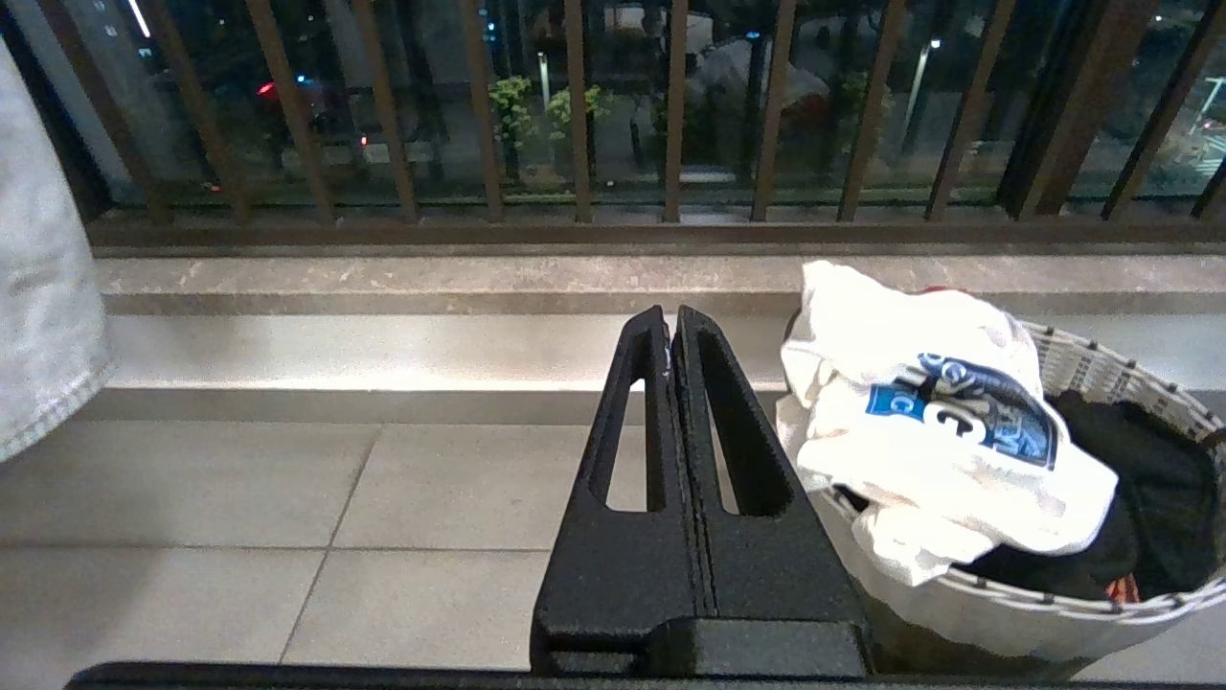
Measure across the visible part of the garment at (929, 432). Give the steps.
Actual size ≈ 29.4 cm
Edge pixels: (826, 263), (997, 543)
Apparent size = √((997 - 826)² + (543 - 263)²) = 328 px
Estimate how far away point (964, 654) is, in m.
0.533
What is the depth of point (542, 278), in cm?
88.3
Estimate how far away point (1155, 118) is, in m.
0.812
